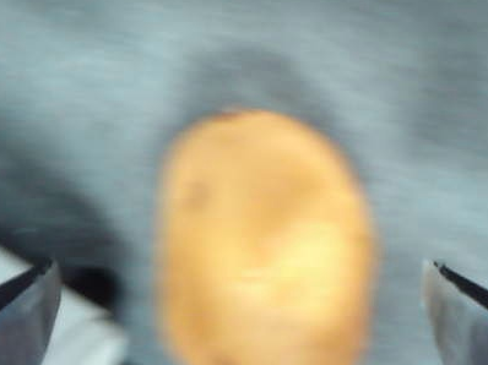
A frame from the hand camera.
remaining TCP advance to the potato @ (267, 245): 1.0 cm
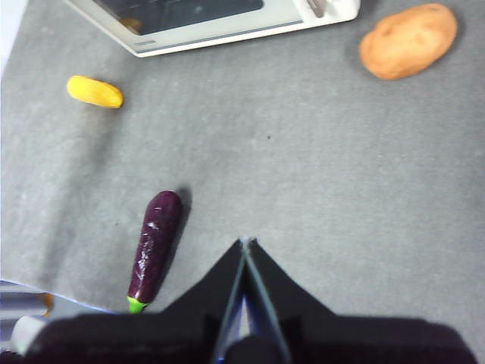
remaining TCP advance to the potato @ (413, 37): 24.9 cm
